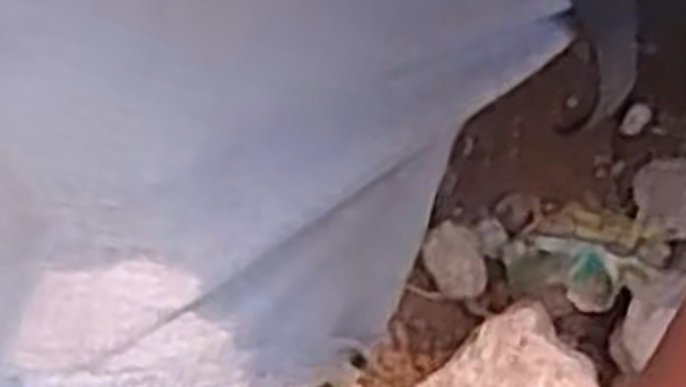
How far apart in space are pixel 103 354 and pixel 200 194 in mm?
56

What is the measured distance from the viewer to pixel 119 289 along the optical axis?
1.296 feet

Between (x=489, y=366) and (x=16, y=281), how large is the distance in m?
0.339

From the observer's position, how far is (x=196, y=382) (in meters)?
0.400

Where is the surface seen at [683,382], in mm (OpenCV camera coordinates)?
(74, 41, 301)

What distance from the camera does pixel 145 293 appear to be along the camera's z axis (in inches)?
15.64

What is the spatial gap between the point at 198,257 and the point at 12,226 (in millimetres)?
54

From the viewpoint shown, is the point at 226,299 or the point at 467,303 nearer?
the point at 226,299

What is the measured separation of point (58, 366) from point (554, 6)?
0.233 meters

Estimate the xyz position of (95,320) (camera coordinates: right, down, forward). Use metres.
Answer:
(-0.069, 0.036, 0.391)

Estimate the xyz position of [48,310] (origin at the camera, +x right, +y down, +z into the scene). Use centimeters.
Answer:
(-8.3, 3.3, 39.1)

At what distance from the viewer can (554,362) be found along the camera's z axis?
0.685 m

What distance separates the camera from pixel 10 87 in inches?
16.15

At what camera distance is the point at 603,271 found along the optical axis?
0.696 meters

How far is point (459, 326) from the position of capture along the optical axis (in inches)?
28.74

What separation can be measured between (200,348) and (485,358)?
1.005 ft

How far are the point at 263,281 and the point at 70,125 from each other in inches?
2.90

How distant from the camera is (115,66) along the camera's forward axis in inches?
16.40

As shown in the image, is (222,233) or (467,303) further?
(467,303)

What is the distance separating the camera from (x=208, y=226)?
41.0 cm
